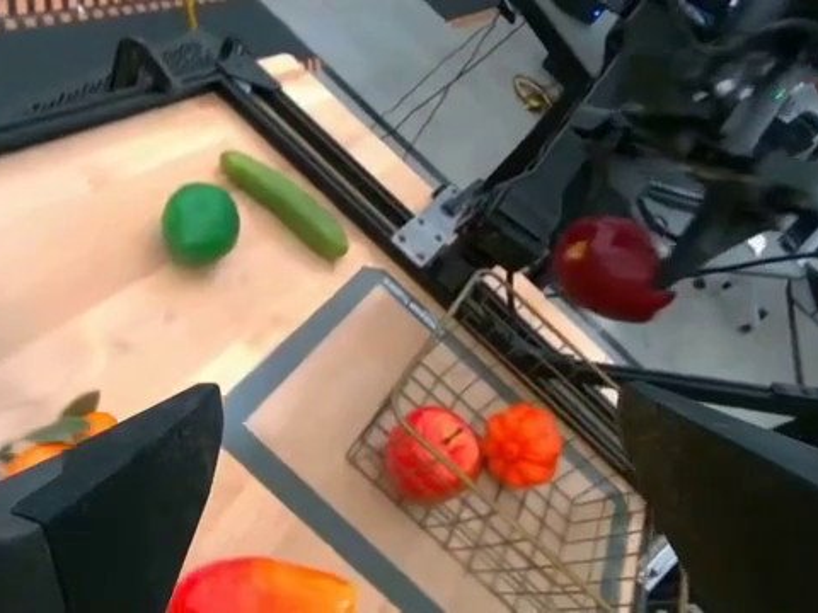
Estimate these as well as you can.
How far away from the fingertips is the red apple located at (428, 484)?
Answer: 0.360 m away.
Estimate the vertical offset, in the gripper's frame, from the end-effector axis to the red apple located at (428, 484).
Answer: It's 0.229 m down.
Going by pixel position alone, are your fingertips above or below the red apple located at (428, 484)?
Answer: In the picture, the fingertips are above the red apple located at (428, 484).
